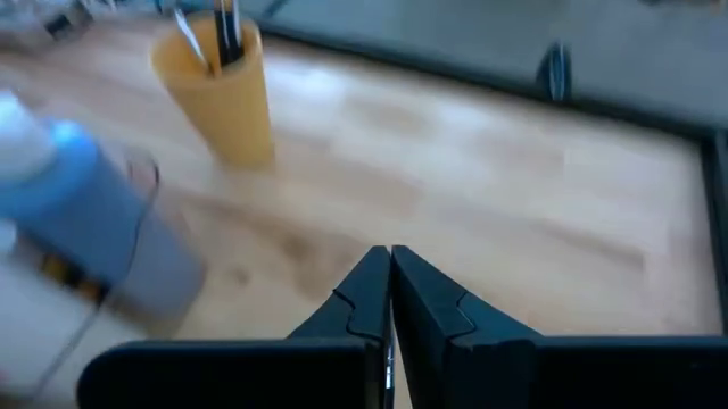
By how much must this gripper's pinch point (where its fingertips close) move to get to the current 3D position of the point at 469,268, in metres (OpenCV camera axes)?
(0.070, 0.033, 0.169)

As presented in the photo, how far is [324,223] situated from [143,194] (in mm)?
140

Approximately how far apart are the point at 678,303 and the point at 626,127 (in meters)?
0.175

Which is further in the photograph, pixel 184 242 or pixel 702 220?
pixel 702 220

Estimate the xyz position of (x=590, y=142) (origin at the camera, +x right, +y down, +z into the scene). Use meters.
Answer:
(0.215, -0.054, 0.343)

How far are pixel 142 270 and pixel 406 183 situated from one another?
0.209 m

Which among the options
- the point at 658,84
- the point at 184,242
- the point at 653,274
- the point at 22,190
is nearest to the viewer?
the point at 22,190

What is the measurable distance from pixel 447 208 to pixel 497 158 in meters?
0.075

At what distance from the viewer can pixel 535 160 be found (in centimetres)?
33.4

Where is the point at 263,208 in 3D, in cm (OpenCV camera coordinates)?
(-8.5, 0.7, 31.4)

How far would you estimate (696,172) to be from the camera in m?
0.320

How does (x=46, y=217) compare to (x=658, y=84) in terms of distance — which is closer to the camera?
(x=46, y=217)

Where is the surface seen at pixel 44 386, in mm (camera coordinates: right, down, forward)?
(-145, 85, 166)

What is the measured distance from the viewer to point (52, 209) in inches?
6.08

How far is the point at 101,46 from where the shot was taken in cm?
45.6

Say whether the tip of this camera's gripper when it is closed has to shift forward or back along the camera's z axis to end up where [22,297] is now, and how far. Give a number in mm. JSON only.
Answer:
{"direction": "forward", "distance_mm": 42}

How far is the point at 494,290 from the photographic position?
0.269 meters

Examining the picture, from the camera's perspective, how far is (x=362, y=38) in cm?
42.0

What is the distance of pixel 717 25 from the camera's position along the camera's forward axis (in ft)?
1.514

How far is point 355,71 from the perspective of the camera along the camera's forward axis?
1.352 feet

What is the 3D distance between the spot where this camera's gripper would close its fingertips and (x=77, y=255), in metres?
0.163

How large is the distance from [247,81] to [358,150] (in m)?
0.120

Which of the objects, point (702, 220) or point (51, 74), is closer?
point (702, 220)

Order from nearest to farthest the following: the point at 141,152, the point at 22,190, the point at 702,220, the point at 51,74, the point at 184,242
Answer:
1. the point at 22,190
2. the point at 184,242
3. the point at 702,220
4. the point at 141,152
5. the point at 51,74

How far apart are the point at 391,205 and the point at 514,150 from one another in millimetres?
130

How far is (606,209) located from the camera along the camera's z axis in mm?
302

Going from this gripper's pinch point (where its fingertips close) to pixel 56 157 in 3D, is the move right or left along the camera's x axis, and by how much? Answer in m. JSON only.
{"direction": "left", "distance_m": 0.144}
